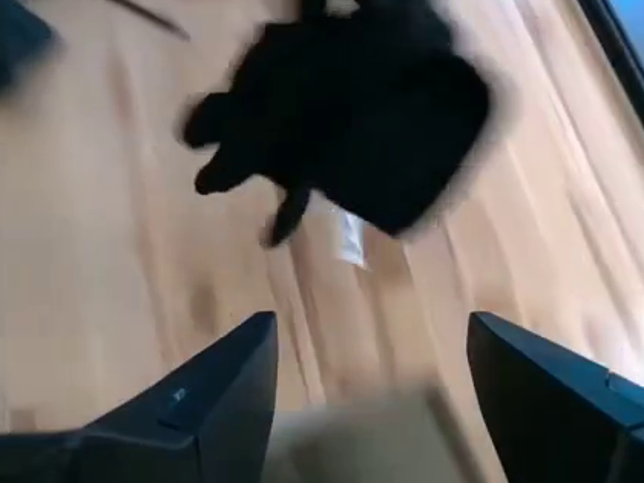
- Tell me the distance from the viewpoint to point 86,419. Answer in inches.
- ~11.2 in
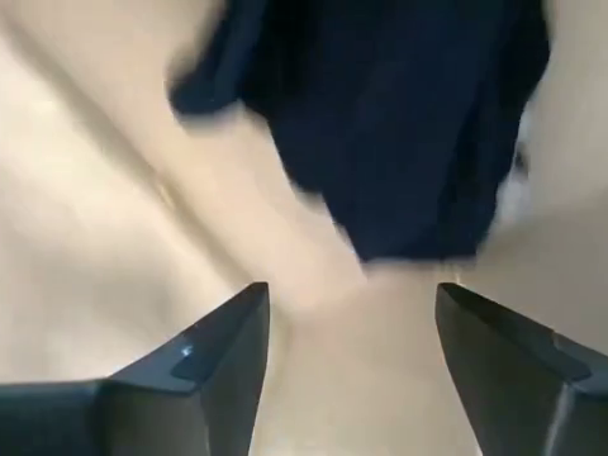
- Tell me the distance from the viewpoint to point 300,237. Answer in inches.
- ~11.8 in
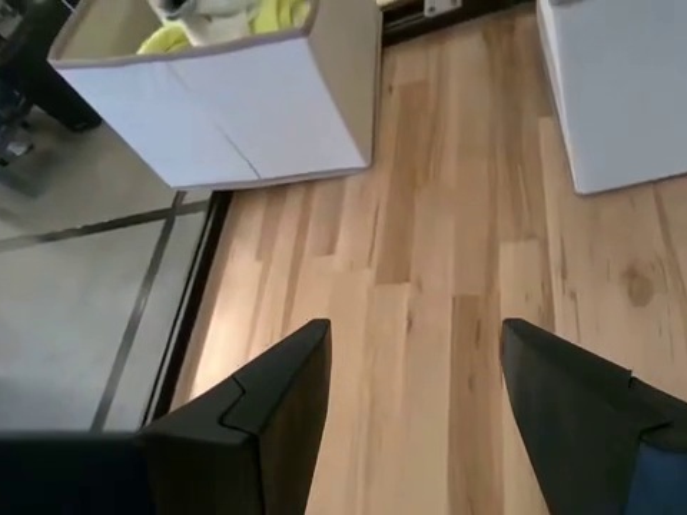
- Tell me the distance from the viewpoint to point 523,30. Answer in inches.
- ~21.7 in
